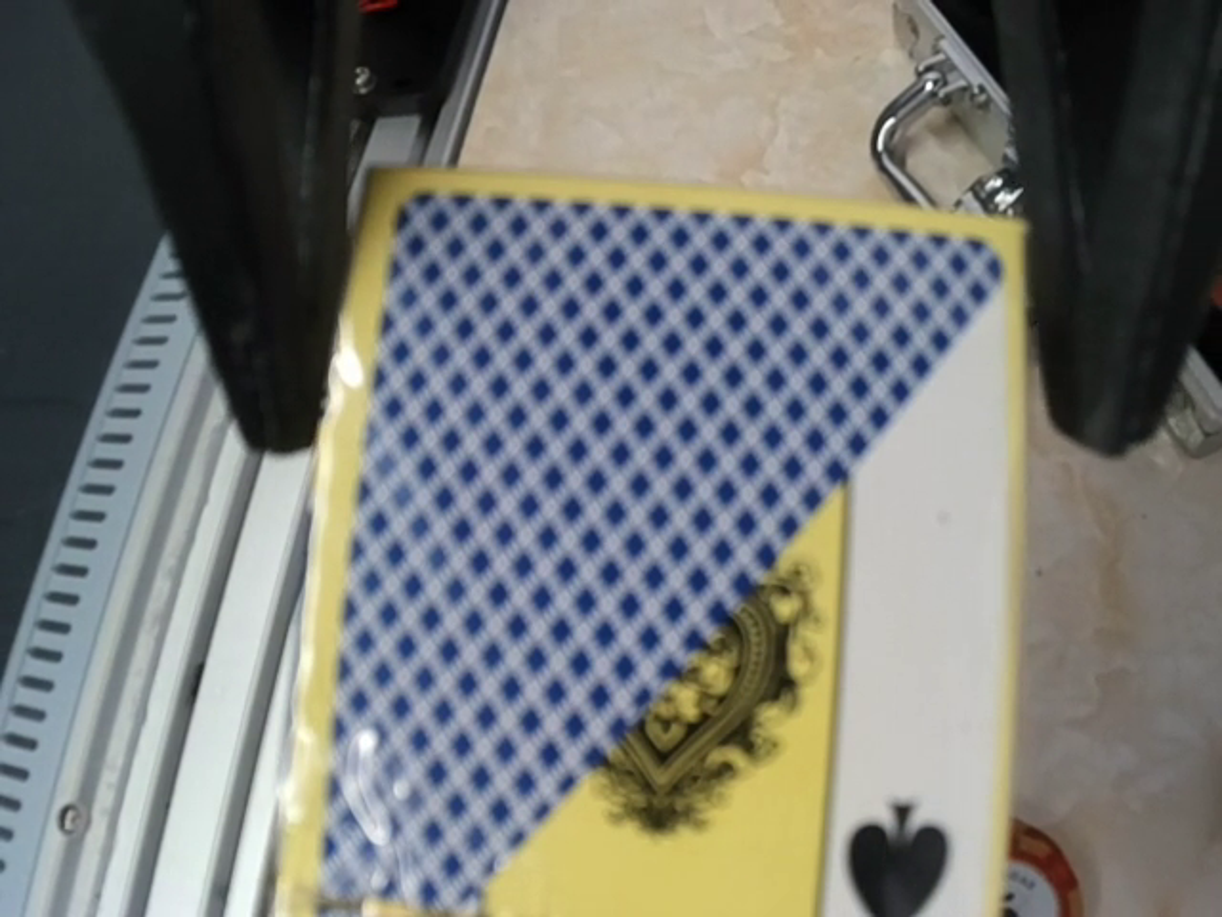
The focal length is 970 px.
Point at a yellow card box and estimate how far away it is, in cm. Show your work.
Pixel: (659, 639)
Edges: (316, 540), (1014, 570)
Span in the image = √((1014 - 316)² + (570 - 540)²) = 699 px
Real span ≈ 5.9 cm
Distance from the camera = focal length · real span / span in the image = 970 · 5.9 / 699 = 8.2 cm
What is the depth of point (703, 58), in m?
0.378
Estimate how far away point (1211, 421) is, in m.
0.248
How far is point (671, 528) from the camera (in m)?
0.079
